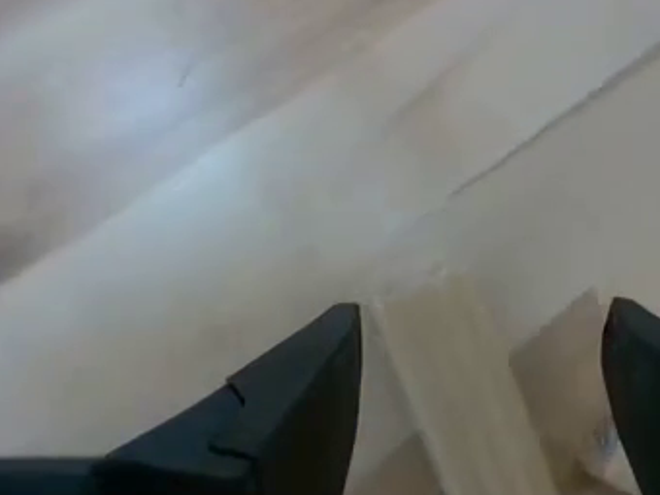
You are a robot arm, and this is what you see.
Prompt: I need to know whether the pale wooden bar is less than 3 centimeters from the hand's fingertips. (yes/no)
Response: No.

